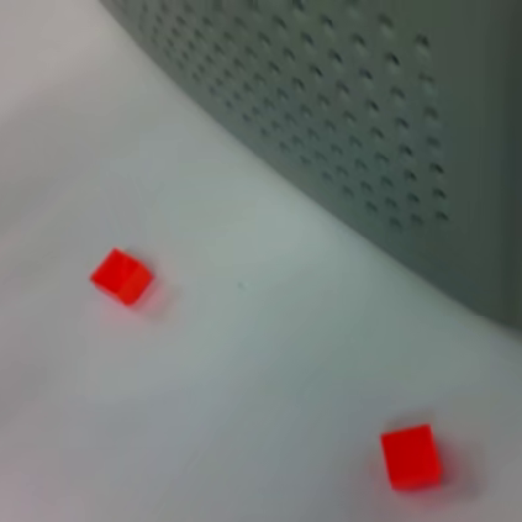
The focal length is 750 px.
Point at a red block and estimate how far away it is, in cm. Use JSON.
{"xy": [411, 455], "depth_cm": 22.7}
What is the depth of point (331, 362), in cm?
26.2
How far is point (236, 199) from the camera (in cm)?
30.5
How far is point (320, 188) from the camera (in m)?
0.269
